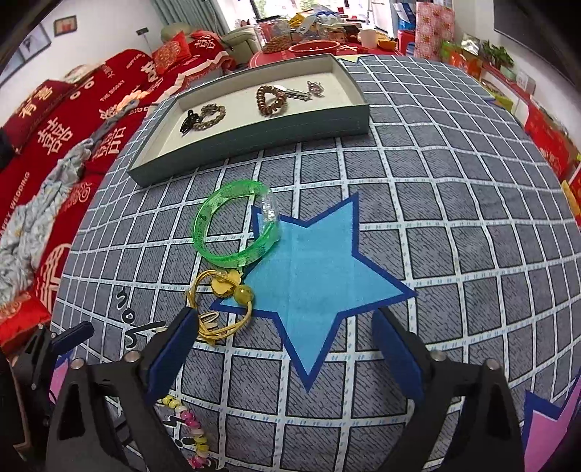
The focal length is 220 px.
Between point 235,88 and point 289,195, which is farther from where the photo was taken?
point 235,88

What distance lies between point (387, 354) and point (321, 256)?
0.080 m

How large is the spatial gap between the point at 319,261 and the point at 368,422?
0.368 feet

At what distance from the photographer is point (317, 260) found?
151 mm

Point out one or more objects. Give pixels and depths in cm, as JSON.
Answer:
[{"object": "shallow tray", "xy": [254, 127], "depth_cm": 18.9}, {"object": "blue star", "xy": [312, 275], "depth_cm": 14.7}]

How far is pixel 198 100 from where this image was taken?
0.327m

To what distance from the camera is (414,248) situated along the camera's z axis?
137mm

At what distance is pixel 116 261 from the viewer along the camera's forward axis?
0.206 m

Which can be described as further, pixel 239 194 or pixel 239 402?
pixel 239 194

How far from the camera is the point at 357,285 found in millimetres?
136

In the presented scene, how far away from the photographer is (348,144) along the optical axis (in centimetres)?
19.3

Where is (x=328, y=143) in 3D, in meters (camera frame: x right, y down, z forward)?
(0.043, -0.103, 0.200)

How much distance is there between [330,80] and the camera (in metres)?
0.268

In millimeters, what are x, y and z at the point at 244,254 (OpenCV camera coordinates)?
(-28, 4, 153)

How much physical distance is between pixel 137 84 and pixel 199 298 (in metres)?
2.120

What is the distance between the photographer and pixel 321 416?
104 millimetres

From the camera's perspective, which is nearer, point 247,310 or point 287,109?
point 247,310

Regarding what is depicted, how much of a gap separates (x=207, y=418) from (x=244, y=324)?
0.078 m
